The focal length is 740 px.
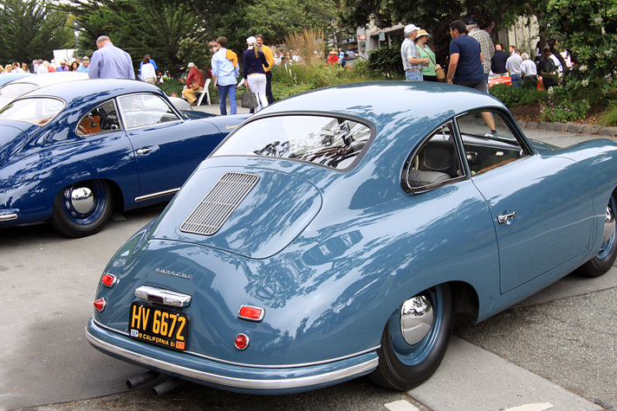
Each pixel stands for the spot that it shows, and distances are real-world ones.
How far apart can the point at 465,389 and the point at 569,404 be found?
20.0 inches

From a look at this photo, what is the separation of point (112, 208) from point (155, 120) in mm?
1142

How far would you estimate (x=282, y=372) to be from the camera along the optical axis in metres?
3.33

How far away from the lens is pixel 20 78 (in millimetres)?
15529

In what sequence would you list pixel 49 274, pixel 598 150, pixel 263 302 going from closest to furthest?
pixel 263 302 < pixel 598 150 < pixel 49 274

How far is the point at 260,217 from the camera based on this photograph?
3.85 m

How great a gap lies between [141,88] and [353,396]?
5.44 metres

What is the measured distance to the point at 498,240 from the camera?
4210 mm

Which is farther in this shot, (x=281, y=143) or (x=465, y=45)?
(x=465, y=45)

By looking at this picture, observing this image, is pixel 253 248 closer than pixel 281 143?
Yes

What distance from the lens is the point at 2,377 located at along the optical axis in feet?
14.3

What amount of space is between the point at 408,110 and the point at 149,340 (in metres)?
1.96

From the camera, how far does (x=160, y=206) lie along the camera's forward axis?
8.99 meters

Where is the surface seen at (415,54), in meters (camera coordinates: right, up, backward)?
(1.62, 2.28, -11.11)

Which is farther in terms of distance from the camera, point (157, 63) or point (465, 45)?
point (157, 63)

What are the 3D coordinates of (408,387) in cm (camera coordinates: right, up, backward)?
(52, -94, -388)

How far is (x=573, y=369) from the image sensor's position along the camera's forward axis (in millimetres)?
4092

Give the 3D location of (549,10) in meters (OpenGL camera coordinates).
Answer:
(4.76, 3.85, -14.51)

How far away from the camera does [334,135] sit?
4.28 meters

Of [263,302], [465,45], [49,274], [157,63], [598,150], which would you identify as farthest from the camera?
[157,63]

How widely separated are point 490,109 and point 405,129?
0.88 meters

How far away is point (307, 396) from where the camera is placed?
393 centimetres

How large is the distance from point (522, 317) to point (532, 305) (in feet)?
0.86
